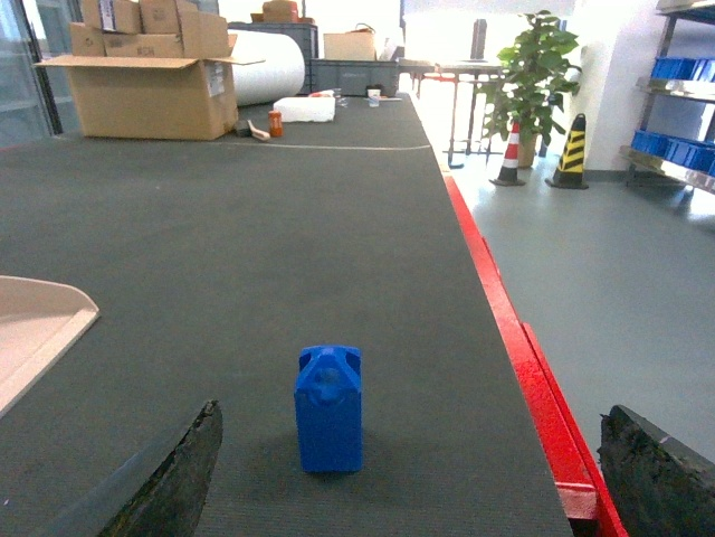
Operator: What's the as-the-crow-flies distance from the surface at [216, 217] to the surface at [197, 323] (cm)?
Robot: 39.3 centimeters.
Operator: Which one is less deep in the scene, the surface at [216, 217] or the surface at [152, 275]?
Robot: The surface at [152, 275].
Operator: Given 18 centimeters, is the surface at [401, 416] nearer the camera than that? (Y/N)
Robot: N.
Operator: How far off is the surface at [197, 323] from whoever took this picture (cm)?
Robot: 51.9 centimeters.
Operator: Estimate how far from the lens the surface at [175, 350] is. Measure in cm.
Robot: 46.9 centimeters.
